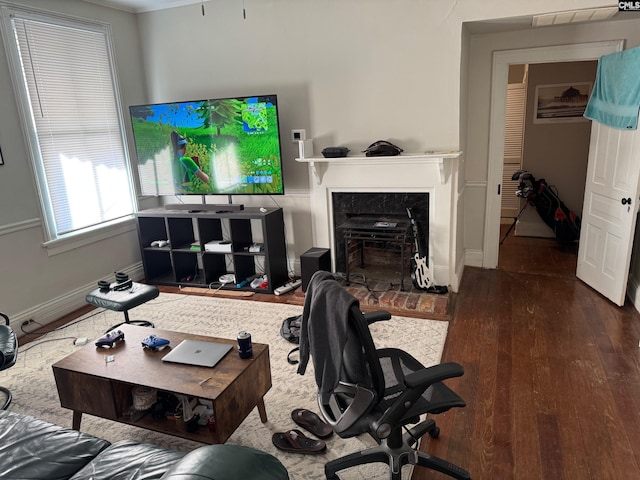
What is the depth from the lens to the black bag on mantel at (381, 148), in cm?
373.8
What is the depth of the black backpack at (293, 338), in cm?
327.5
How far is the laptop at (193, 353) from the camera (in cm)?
218.9
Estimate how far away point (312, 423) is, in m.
2.260
